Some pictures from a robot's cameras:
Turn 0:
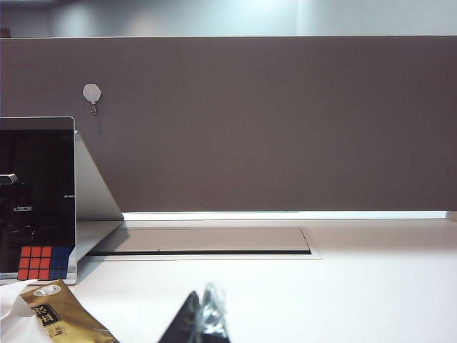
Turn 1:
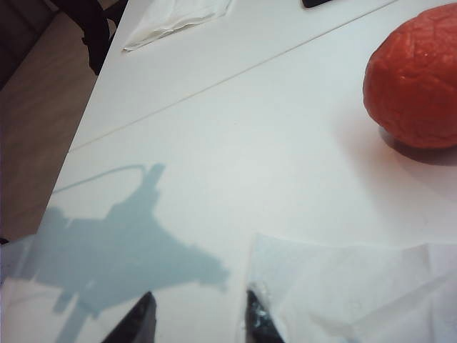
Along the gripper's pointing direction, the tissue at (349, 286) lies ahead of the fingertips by 5.0 cm.
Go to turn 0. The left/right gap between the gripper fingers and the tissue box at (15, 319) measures 18.1 cm to the left.
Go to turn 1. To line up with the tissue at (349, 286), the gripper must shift right.
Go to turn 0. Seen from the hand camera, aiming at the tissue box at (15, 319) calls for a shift down.
